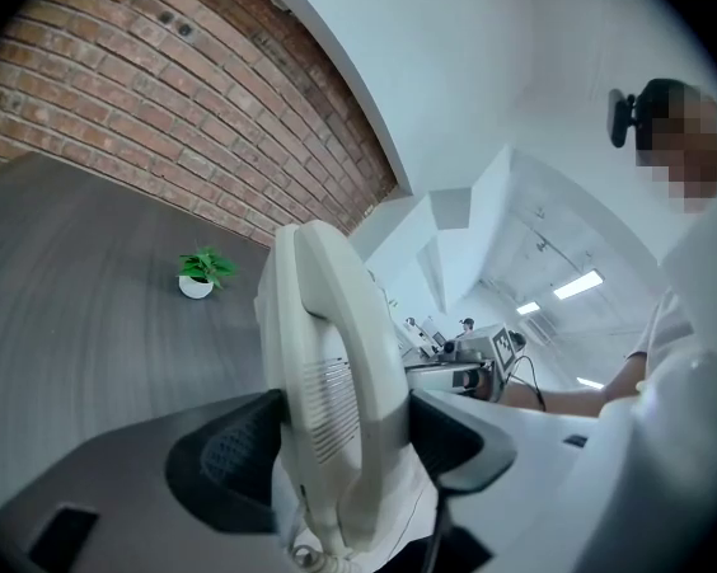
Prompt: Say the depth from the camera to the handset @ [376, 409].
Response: 8.2 cm

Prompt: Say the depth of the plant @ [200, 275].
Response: 25.2 cm

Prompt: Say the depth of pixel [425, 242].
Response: 123.4 cm

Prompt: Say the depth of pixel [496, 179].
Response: 94.7 cm

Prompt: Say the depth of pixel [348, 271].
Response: 10.2 cm

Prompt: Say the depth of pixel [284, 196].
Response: 67.3 cm

